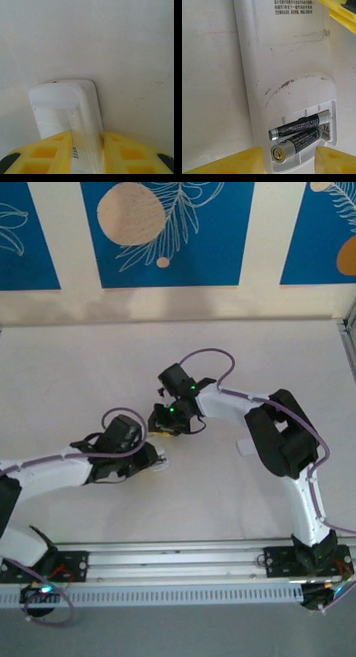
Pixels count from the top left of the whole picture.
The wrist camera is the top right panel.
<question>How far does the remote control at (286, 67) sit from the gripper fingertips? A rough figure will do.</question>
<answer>It's 4 cm.</answer>
